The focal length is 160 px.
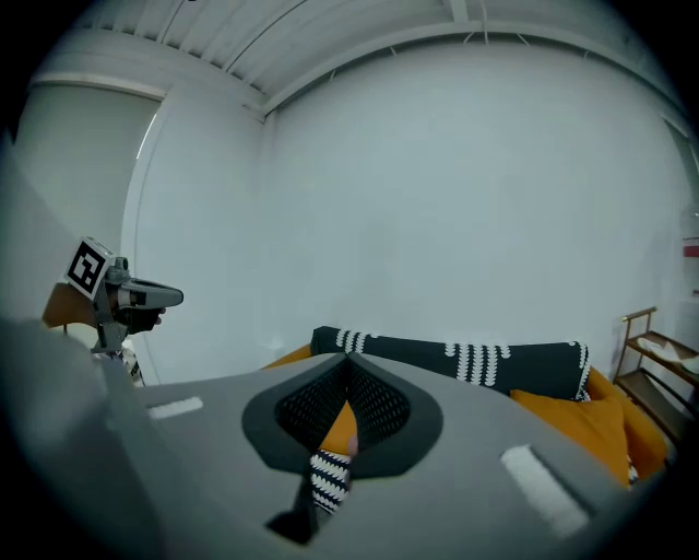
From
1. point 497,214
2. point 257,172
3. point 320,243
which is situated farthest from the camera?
point 257,172

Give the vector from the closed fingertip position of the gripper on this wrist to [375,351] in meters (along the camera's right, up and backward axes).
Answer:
(0.133, -0.352, -0.714)

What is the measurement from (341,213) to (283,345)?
45.29 inches

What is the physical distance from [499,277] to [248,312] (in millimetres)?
1670

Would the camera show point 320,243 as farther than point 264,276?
No

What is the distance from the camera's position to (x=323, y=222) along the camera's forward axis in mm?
1038

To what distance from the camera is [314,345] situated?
991mm

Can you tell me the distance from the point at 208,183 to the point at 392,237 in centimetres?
137.0

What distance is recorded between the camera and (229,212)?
108.4 centimetres

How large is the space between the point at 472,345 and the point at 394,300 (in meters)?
0.44

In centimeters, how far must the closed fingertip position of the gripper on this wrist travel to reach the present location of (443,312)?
77.3

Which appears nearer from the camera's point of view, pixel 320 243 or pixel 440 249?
pixel 440 249

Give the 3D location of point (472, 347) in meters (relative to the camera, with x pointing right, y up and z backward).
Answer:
(0.562, -0.336, -0.630)

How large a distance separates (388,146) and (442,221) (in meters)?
0.54

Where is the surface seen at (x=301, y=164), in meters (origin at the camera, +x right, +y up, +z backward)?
(-0.381, 0.853, -1.116)

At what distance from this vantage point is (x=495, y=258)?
59.9 cm

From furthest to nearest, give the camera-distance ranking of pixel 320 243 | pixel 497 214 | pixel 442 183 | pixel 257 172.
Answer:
1. pixel 257 172
2. pixel 320 243
3. pixel 442 183
4. pixel 497 214

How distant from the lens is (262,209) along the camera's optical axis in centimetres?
135.9

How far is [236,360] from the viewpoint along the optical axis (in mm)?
1095

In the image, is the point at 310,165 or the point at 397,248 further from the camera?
the point at 310,165

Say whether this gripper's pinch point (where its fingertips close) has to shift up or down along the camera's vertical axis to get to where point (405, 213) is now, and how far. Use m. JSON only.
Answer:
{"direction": "up", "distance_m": 0.362}

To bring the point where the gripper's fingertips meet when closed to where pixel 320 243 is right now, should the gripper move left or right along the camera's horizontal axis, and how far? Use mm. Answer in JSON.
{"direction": "left", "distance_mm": 193}

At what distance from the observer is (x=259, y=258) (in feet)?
4.36

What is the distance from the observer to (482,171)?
58.4 cm

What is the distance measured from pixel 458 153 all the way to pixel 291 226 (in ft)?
3.81

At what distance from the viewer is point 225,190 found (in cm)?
103.3

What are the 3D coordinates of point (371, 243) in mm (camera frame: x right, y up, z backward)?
(113, 172, -888)
